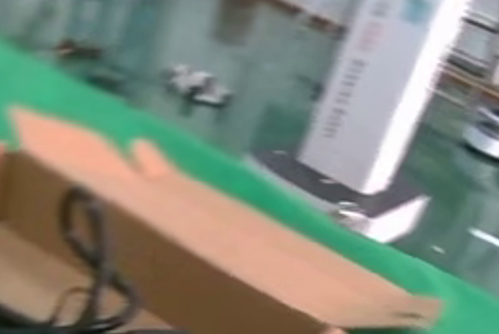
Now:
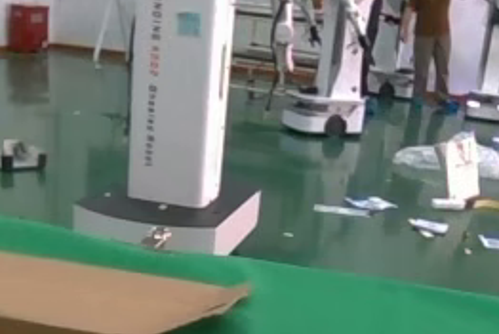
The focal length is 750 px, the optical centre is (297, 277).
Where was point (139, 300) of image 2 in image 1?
[325, 280]
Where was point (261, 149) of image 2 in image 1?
[432, 156]
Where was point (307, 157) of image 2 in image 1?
[476, 178]
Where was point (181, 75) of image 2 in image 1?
[389, 58]
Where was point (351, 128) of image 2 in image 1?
out of view
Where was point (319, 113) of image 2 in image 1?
out of view
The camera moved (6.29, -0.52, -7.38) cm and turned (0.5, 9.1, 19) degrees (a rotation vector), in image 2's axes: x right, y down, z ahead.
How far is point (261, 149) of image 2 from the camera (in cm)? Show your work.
In image 1: (432, 156)
Lens distortion: small
Without the rotation = (432, 156) rotated by (-0.5, -9.1, -19) degrees = (269, 147)
Disparity in x = 269 - 261 = 8 px, too small to triangulate
Depth by eye ~ 489.8 cm
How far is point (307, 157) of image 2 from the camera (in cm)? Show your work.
In image 1: (476, 178)
Lens distortion: small
Without the rotation = (476, 178) rotated by (-0.5, -9.1, -19) degrees = (316, 154)
Disparity in x = 316 - 307 = 9 px, too small to triangulate
Depth by eye ~ 486.3 cm
